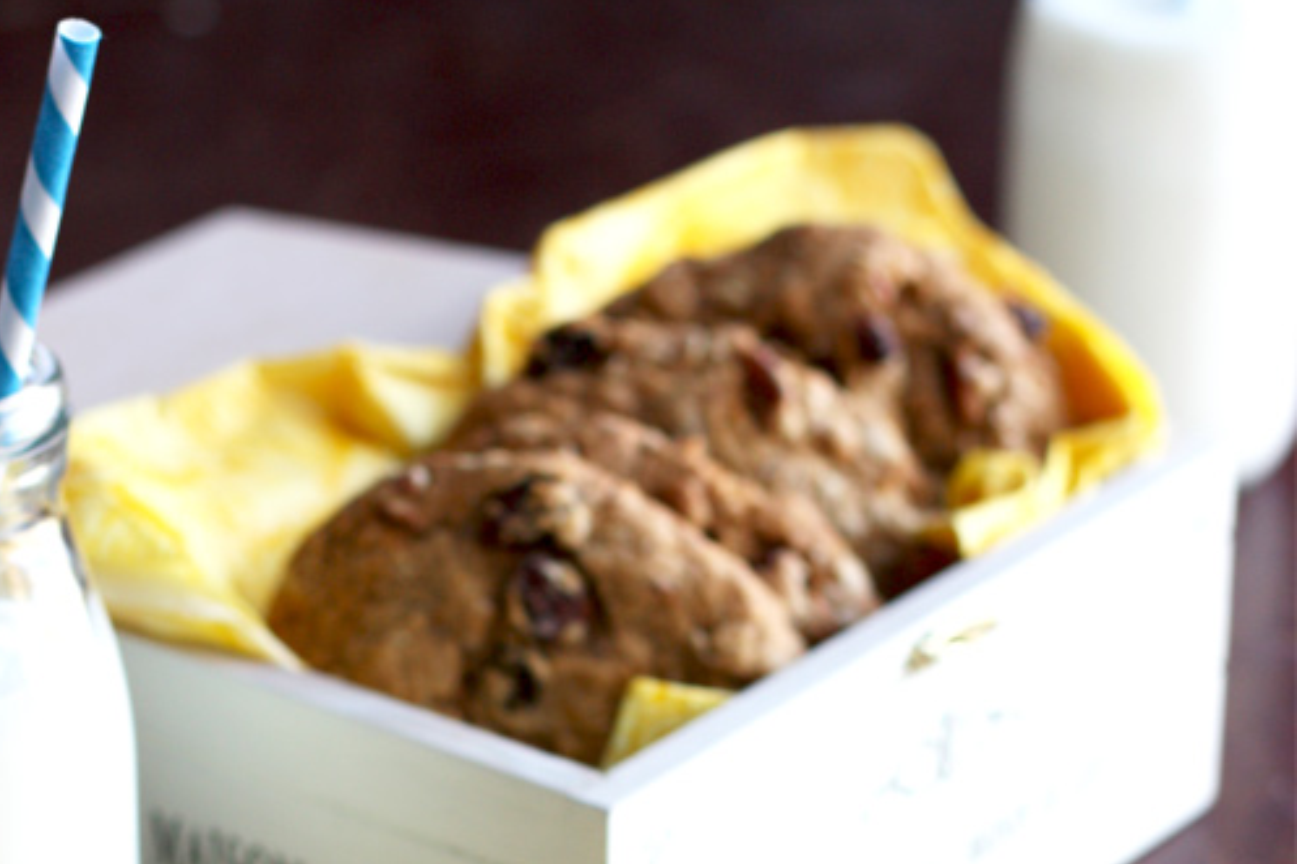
- So how far away from us is the stack of cookies in this picture?
- 72.8 centimetres
- Using depth, how far is the stack of cookies located at x=677, y=484 from the blue and white striped straw located at x=16, y=317?
- 16.3 centimetres
